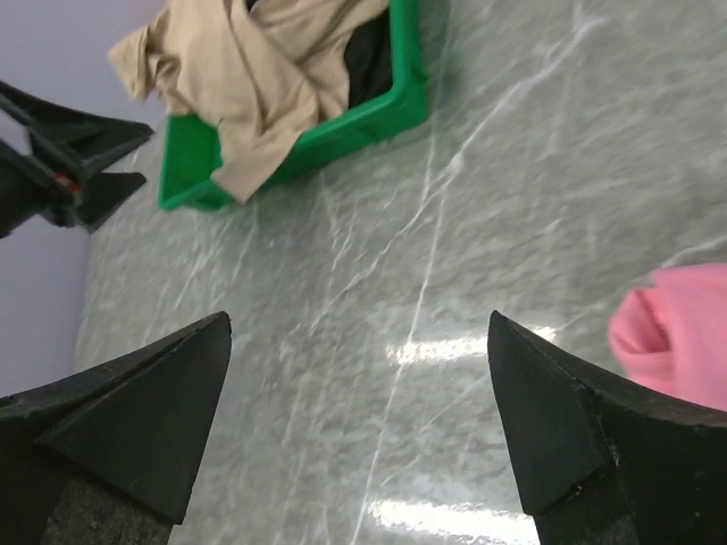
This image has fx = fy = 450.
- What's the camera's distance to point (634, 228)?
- Somewhere near 11.5 inches.
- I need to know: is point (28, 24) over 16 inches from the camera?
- Yes
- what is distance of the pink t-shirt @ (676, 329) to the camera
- Around 8.4 inches.
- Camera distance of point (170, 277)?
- It's roughly 24.6 inches from the lens.
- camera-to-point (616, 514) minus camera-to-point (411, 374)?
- Approximately -11.7 inches.
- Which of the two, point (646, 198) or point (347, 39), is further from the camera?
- I'd go with point (347, 39).
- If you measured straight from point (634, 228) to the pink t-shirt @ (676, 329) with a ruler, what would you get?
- Estimated: 3.9 inches.
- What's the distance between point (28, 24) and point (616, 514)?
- It comes to 31.2 inches.
